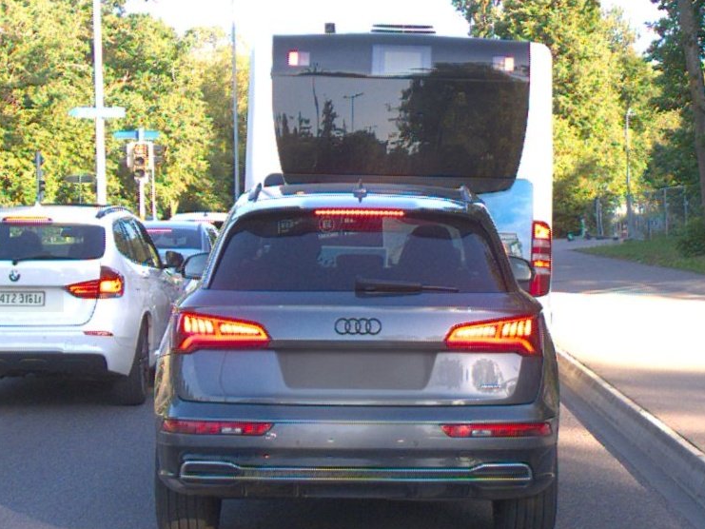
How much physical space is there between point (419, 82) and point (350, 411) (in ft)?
20.2

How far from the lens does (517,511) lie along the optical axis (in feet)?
23.1

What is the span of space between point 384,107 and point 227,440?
239 inches

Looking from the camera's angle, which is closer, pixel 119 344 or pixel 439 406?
pixel 439 406

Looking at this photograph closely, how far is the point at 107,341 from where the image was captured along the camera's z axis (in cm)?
1171

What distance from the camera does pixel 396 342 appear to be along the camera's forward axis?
21.5 feet

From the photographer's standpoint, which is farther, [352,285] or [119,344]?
[119,344]

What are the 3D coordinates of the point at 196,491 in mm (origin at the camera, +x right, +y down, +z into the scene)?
(-681, 944, 6792)

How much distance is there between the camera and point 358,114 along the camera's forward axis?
40.3 ft

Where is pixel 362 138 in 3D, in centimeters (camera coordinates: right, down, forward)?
(8, -96, 1231)

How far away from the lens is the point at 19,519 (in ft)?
25.6

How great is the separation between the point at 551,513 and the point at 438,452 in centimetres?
79

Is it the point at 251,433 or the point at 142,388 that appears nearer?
the point at 251,433

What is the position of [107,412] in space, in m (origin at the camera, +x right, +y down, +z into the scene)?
(-1.88, 1.09, 11.96)

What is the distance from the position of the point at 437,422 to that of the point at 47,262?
19.3 ft

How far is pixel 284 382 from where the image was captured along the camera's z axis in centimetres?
660

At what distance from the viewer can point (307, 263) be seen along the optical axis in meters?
6.67

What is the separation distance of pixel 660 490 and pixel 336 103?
4.77 m

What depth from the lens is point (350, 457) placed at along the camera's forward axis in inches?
256

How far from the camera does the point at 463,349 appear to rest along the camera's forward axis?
6.62 metres

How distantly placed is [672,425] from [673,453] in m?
0.40
